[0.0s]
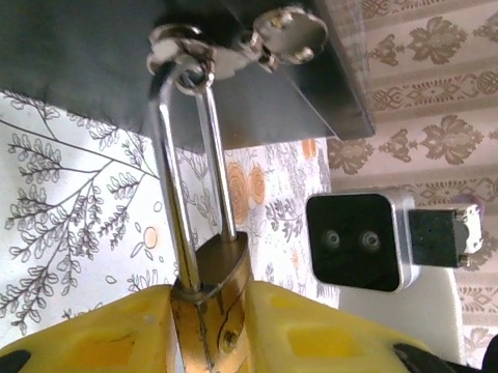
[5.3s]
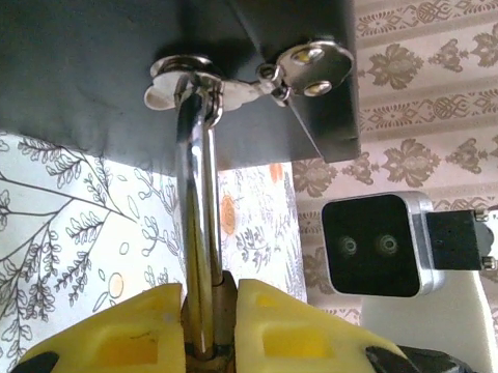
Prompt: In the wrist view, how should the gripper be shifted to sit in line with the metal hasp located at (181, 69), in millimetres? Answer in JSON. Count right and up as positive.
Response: {"right_mm": -5, "up_mm": 56}

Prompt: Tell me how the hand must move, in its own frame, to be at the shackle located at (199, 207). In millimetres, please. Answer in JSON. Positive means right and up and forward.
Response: {"right_mm": -2, "up_mm": 37, "forward_mm": -16}

